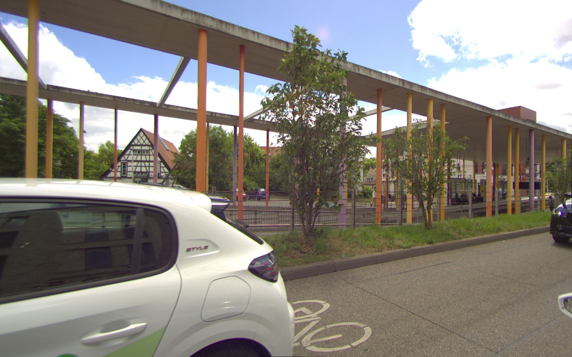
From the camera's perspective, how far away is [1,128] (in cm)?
2213

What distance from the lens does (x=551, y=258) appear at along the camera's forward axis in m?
5.89

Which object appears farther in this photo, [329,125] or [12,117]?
[12,117]

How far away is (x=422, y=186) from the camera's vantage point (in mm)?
8160

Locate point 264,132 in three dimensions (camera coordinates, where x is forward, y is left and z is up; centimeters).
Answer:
(2417, 191, 381)

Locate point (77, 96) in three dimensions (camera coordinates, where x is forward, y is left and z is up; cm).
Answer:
(1719, 1232, 473)

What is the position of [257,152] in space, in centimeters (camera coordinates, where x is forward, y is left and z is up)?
(5499, 571, 516)

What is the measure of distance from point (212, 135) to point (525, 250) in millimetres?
26021

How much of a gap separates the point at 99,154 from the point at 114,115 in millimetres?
56405

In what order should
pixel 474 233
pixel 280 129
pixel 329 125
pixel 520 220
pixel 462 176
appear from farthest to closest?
pixel 462 176 → pixel 520 220 → pixel 474 233 → pixel 280 129 → pixel 329 125

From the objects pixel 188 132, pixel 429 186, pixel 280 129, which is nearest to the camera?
pixel 280 129

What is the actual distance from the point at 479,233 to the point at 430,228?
4.05ft

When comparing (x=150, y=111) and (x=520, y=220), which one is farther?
(x=150, y=111)

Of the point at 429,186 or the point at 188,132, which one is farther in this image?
the point at 188,132

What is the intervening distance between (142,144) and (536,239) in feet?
192

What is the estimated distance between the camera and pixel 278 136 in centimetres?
685

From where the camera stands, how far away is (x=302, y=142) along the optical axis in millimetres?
5582

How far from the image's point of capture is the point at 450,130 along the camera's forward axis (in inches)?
906

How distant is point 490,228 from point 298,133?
631cm

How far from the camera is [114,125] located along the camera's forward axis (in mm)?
19196

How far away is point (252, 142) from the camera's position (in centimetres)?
5478

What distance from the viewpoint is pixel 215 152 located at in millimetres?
27943

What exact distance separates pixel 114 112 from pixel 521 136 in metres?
31.7
